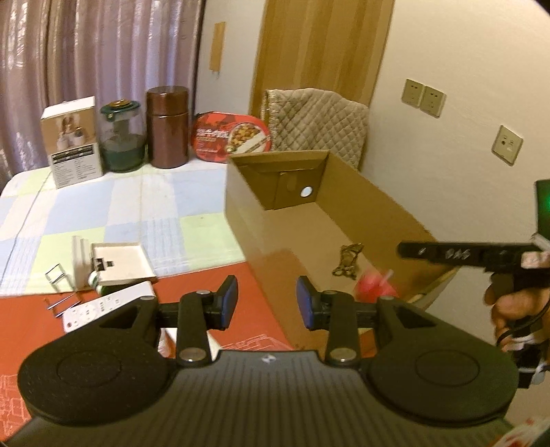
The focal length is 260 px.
(1) What's the distance from my viewpoint to the open white tray-like box at 120,263? I need it in inches. A rough figure will do.
Solution: 13 inches.
(2) What's the distance from my viewpoint to the brown canister at 168,127? I need it in inches. A rough figure will do.
Solution: 21 inches.
(3) What's the distance from my viewpoint to the green-lidded jar at 122,138? I need it in inches. A rough figure will do.
Solution: 20 inches.
